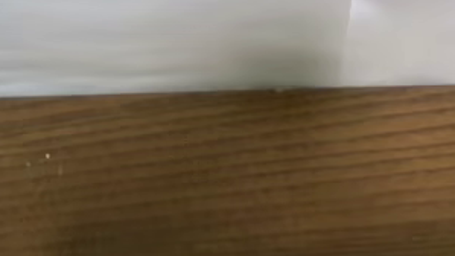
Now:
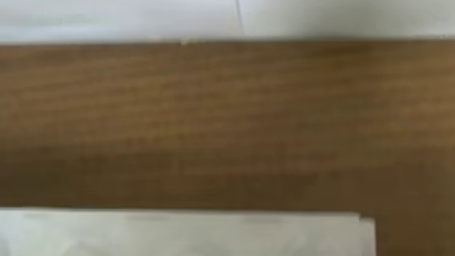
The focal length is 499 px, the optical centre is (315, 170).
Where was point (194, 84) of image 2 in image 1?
[295, 133]
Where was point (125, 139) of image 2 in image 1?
[231, 191]
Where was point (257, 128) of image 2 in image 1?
[369, 177]
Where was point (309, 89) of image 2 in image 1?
[414, 135]
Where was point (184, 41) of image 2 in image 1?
[279, 89]
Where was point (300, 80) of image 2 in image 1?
[404, 126]
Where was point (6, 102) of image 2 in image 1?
[97, 156]
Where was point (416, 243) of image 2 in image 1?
out of view
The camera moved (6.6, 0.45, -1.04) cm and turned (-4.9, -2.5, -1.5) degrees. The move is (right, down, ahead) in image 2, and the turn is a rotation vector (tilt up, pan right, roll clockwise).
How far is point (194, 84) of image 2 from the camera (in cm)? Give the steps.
Same point in image 1: (295, 133)
Lens distortion: small
Without the rotation = (295, 133) rotated by (4.9, 2.5, 1.5) degrees = (318, 90)
Parallax in x = 318 − 194 = 124 px
Pixels from centre = 318 − 315 = 3 px
Depth = (focal length × move right − pixels from centre × move ahead) ÷ parallax = (499 × 6.6 − 3 × (-1.04)) ÷ 124 = (3293.4 − (-3.12)) ÷ 124 = 3296.52 ÷ 124 = 26.6 cm
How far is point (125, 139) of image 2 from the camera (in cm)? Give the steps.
Same point in image 1: (231, 191)
Lens distortion: small
Without the rotation = (231, 191) rotated by (4.9, 2.5, 1.5) degrees = (253, 146)
Parallax in x = 253 − 125 = 128 px
Pixels from centre = 253 − 315 = -62 px
Depth = (focal length × move right − pixels from centre × move ahead) ÷ parallax = (499 × 6.6 − (-62) × (-1.04)) ÷ 128 = (3293.4 − 64.48) ÷ 128 = 3228.92 ÷ 128 = 25.2 cm
